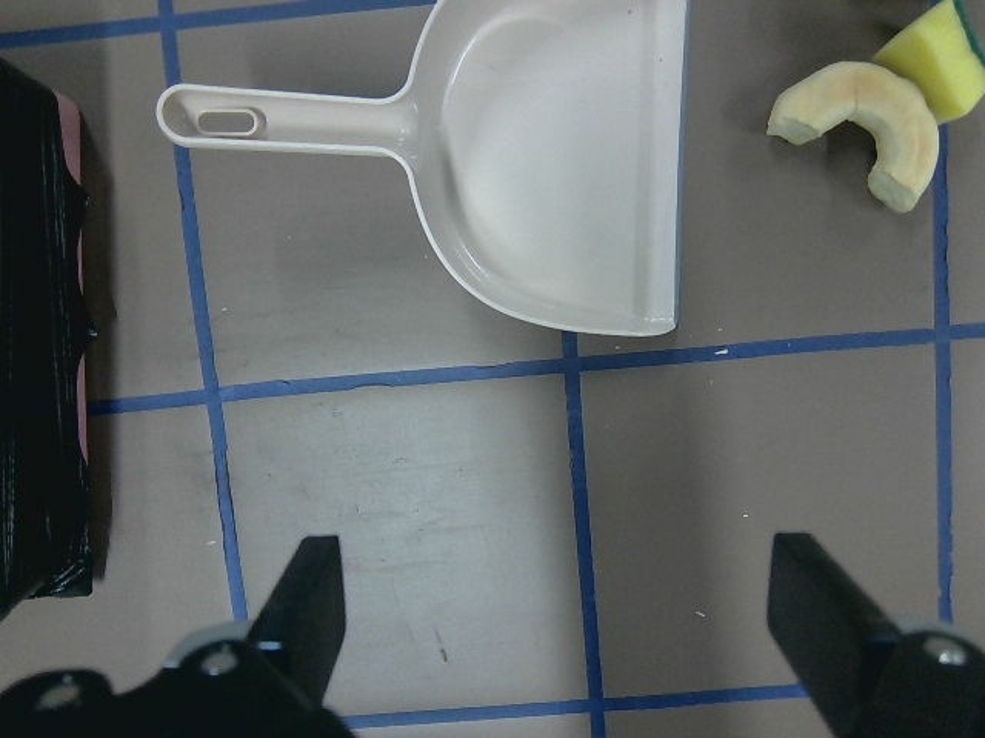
Which side of the image centre is crowded by the dustpan handle, left or right?
Answer:
Left.
If the dustpan handle were pushed sideways toward the image's middle, would it go left or right?
Answer:
Right.
If air were blown at the sponge from the photo's middle outward, which way would the sponge be pushed, left or right?
Answer:
Right.
Which vertical rule-of-thirds line is the sponge nearer to: left or right?
Answer:
Right.
